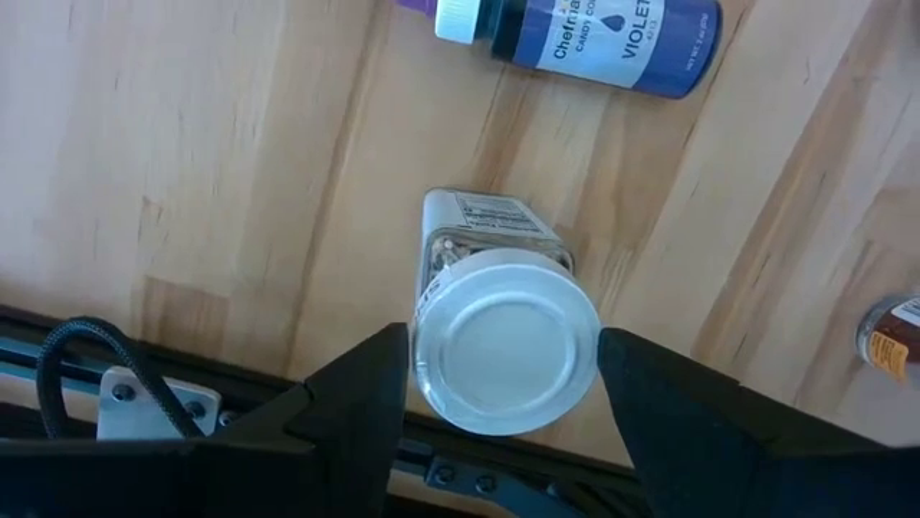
What is the fingertip distance to the small white-capped jar near x=496, y=324? Round it. 1 cm
Required end-effector translation to the violet bottle near x=597, y=30? Round it. Right by 3 cm, up by 7 cm and forward by 6 cm
